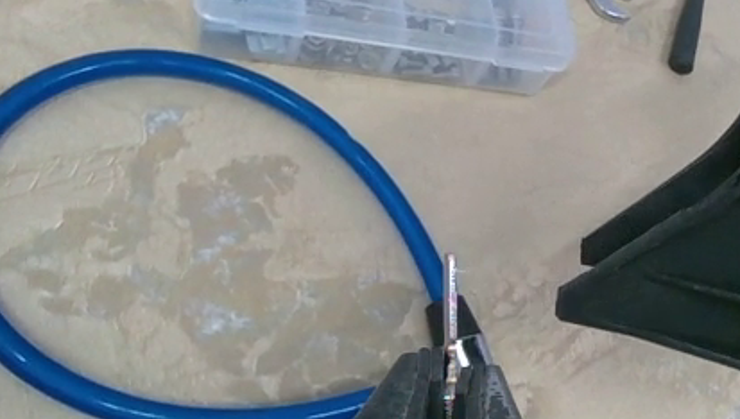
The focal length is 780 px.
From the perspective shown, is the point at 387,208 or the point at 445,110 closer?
the point at 387,208

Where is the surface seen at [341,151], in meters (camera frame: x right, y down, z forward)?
(-0.013, -0.029, 0.398)

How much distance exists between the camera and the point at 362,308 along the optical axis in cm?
36.7

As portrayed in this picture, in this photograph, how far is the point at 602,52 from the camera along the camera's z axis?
497 millimetres

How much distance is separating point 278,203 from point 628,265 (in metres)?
0.178

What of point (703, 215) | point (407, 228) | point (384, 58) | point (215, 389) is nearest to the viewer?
point (703, 215)

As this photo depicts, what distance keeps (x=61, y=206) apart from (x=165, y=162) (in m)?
0.048

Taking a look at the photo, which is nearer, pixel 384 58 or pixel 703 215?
pixel 703 215

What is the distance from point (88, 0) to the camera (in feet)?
1.312

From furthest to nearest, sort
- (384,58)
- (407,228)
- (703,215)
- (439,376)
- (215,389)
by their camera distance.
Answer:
(384,58) > (407,228) > (215,389) > (703,215) > (439,376)

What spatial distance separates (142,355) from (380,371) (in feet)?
0.332

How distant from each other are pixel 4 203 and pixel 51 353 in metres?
0.068

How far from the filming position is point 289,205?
1.252 feet

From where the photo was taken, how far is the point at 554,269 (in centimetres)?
40.9

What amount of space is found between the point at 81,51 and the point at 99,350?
0.475 feet

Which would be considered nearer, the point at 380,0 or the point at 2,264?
the point at 2,264

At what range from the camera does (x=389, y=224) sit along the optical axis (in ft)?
1.286

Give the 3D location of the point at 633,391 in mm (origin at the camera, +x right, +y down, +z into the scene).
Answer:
(139, 96, 389)

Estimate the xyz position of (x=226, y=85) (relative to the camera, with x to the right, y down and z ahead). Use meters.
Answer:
(-0.068, -0.060, 0.397)

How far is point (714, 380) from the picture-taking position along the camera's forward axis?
408 mm

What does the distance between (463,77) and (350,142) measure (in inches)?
3.25

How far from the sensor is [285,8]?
15.17 inches

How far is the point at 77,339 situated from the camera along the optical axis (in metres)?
0.327
